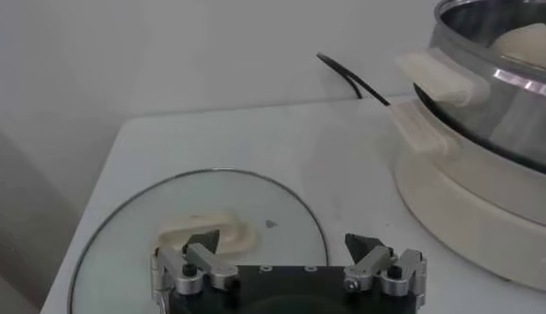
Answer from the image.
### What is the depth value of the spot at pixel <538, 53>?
Approx. 34.5 cm.

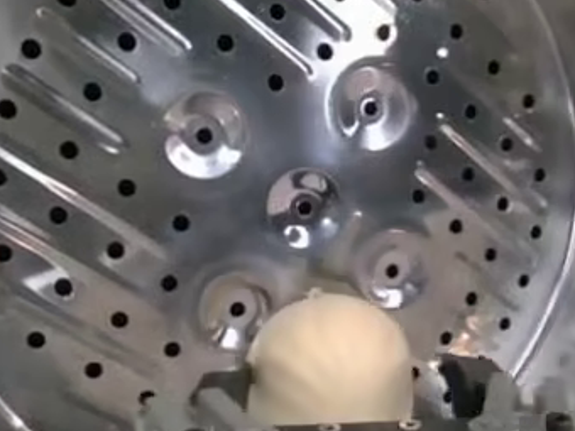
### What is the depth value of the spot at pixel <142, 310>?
Approx. 22.9 cm.

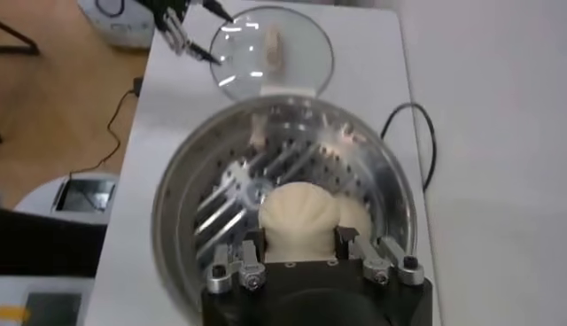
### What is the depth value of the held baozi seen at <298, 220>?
Approx. 21.9 cm.

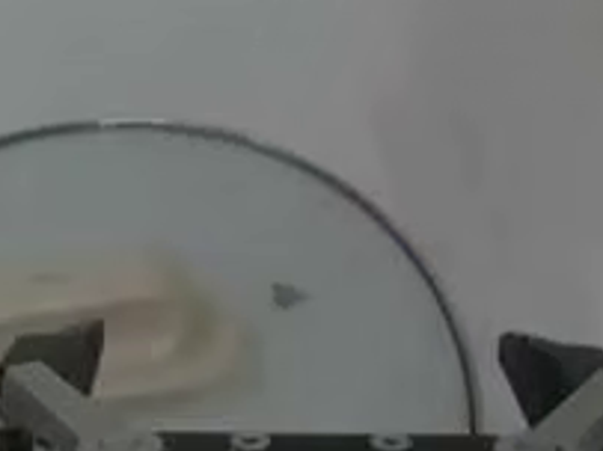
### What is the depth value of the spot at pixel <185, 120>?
Approx. 45.3 cm.

